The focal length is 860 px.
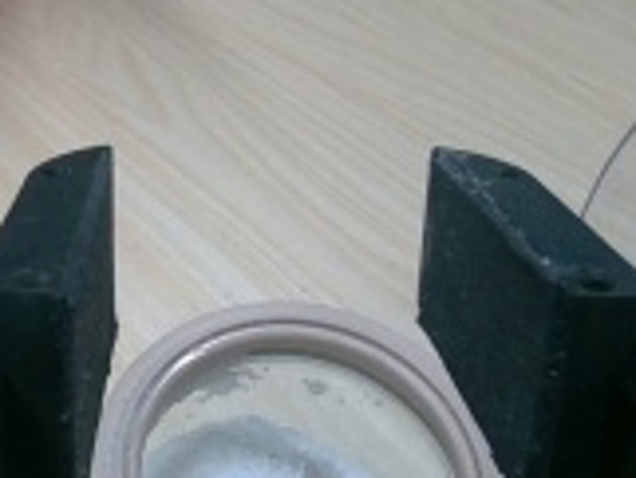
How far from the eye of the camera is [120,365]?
0.931 ft

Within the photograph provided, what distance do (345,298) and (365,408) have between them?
0.129 m

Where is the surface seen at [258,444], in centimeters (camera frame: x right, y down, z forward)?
(-1.4, 4.5, 19.4)

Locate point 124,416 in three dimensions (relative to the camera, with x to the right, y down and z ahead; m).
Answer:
(-0.038, 0.034, 0.165)

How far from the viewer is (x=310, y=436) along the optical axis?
0.656 feet

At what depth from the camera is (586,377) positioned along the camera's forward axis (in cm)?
7.8

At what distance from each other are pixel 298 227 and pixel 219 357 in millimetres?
162

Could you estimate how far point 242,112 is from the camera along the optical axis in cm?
38.9

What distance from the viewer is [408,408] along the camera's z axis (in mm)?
186

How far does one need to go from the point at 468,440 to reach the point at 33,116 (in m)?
0.265

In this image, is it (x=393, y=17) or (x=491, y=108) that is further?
(x=393, y=17)

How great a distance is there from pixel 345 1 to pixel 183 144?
0.155 meters

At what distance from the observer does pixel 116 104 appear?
38.2cm

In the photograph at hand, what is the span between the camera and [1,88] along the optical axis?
37.9 centimetres

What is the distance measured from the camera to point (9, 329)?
0.228 ft

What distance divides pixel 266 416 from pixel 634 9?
39.9 cm

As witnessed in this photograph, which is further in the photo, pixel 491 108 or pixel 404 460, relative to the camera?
pixel 491 108

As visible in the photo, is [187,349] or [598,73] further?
[598,73]

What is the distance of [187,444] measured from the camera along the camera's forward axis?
0.185 metres

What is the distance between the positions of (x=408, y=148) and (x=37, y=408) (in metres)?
0.327

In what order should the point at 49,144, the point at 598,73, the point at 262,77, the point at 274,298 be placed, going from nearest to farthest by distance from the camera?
the point at 274,298
the point at 49,144
the point at 262,77
the point at 598,73

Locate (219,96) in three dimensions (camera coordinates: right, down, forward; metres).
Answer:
(-0.047, -0.067, 0.397)

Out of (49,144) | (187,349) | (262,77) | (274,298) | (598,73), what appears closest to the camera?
(187,349)
